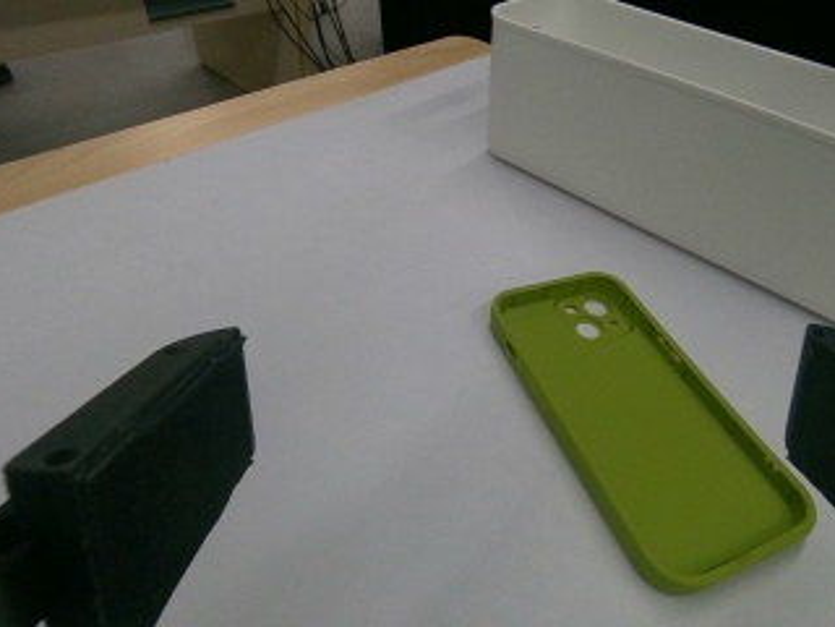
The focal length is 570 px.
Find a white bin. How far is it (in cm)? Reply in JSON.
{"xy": [815, 176], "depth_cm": 26.8}
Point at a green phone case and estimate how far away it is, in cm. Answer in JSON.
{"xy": [700, 497], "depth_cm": 22.1}
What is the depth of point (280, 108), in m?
0.474
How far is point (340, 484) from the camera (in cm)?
21.5
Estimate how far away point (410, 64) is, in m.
0.564
